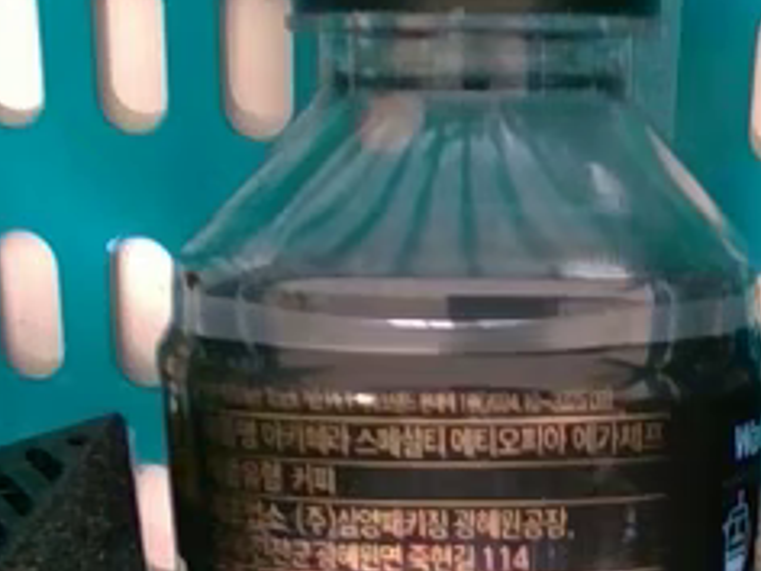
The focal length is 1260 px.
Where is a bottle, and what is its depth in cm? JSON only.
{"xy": [462, 356], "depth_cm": 11.1}
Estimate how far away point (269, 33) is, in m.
0.172
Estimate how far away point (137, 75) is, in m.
0.173
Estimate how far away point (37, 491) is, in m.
0.116
